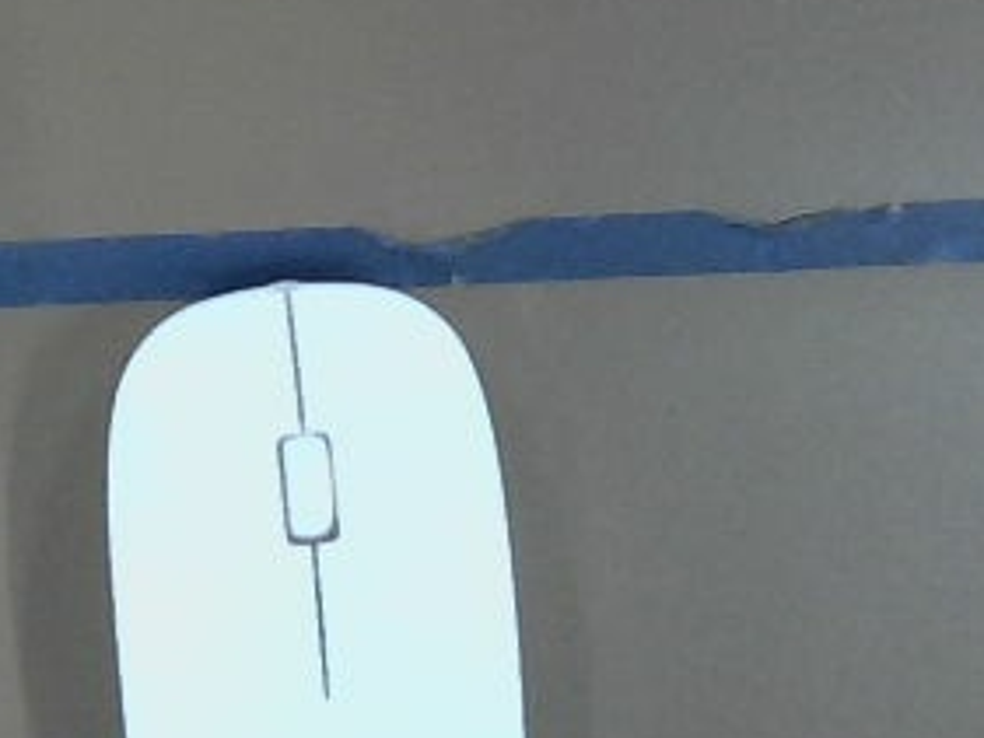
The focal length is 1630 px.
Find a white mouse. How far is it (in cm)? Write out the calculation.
Position in the image: (302, 501)
Edges: (117, 654), (515, 623)
Span in the image = sqrt((515 - 117)^2 + (654 - 623)^2) = 399 px
Real span: about 5.7 cm
Depth = focal length * real span / span in the image = 1630 * 5.7 / 399 = 23.3 cm
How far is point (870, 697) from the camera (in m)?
0.270
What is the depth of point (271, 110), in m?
0.243
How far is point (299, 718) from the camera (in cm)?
23.3
